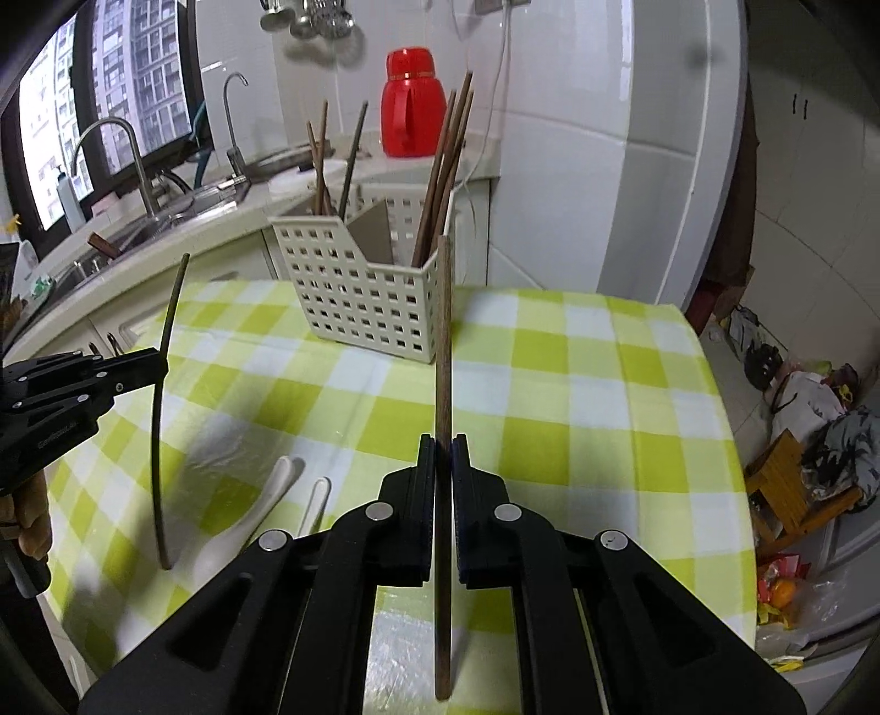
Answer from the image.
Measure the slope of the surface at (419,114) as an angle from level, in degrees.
~82 degrees
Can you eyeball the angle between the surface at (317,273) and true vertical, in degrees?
~2 degrees
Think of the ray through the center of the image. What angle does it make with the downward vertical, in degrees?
~45 degrees
